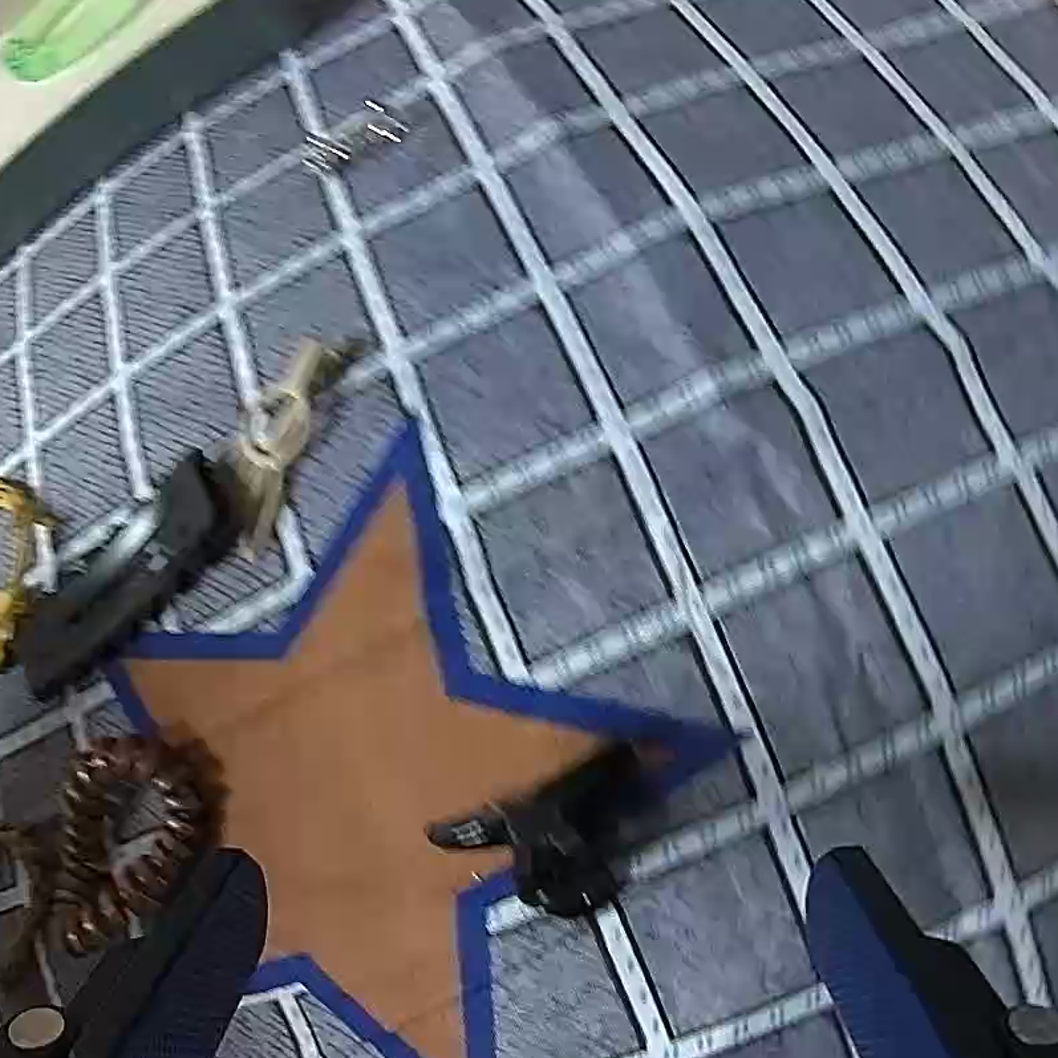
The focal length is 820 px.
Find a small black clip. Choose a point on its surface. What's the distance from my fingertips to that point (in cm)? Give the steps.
Where the fingertips would meet: at (540, 871), depth: about 12.9 cm
Small black clip: at (568, 827), depth: about 15.6 cm
Ahead = object depth - fingertip depth = 15.6 - 12.9 = 2.7 cm
Right of the fingertips: about 0.6 cm
Down from the fingertips: about -0.1 cm
Distance = sqrt(ahead^2 + right^2 + down^2) = sqrt(2.7^2 + 0.6^2 + (-0.1)^2) = 2.8 cm
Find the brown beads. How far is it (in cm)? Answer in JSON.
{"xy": [90, 842], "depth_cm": 18.5}
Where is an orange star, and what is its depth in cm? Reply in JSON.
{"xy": [357, 722], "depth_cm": 17.7}
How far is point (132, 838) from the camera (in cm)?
18.8
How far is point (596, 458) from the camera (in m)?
0.172
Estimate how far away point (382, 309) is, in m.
0.188
